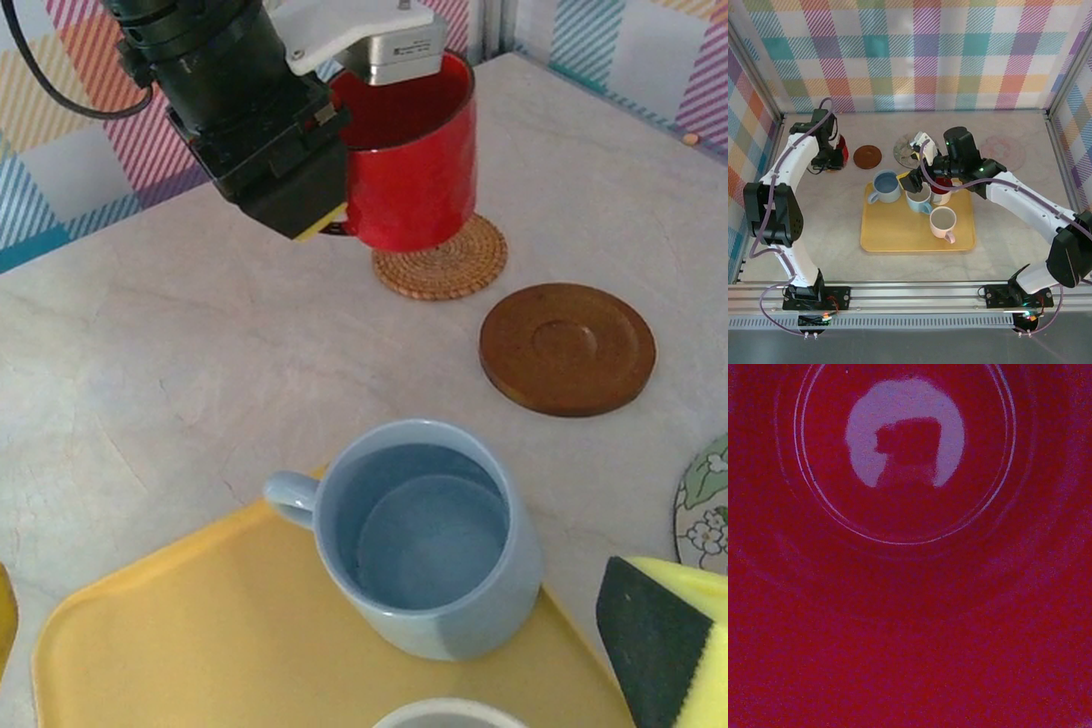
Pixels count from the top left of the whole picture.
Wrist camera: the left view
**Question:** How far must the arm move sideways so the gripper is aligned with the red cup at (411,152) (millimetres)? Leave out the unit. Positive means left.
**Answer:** -53

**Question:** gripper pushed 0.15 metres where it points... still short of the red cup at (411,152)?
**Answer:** yes

